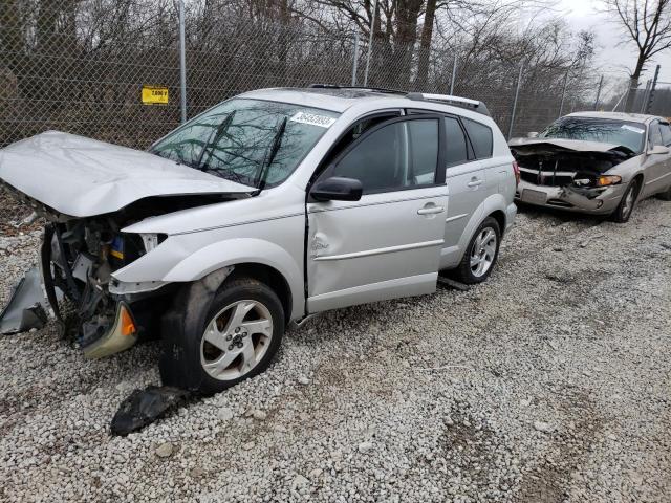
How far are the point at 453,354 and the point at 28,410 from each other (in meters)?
2.71

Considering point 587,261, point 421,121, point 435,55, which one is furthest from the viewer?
point 435,55

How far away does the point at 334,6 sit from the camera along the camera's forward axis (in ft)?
36.4

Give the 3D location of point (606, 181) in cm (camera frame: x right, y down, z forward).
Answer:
(393, -101, 759)

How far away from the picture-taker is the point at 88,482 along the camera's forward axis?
7.88 feet

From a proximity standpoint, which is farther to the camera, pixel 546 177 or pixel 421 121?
pixel 546 177

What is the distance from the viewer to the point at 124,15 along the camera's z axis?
6004mm

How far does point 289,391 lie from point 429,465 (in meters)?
0.95

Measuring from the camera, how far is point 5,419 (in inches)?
108

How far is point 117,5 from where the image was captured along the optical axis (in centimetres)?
599

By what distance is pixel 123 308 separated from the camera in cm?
263

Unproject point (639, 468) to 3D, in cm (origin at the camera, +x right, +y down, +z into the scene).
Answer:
(162, 116, 279)

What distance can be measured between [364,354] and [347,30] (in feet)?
24.2

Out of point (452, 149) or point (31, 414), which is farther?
point (452, 149)

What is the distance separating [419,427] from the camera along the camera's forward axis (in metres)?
2.98

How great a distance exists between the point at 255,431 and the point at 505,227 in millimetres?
3518

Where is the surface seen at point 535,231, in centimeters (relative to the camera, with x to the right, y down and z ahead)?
(287, -29, 751)

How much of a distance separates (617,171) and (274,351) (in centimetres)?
655

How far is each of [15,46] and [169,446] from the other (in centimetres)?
472

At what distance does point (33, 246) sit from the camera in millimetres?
5156

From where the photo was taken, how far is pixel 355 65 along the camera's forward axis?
8.23 metres

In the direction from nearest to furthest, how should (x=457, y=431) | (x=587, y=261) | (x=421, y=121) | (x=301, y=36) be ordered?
(x=457, y=431) → (x=421, y=121) → (x=587, y=261) → (x=301, y=36)

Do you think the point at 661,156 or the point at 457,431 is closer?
the point at 457,431
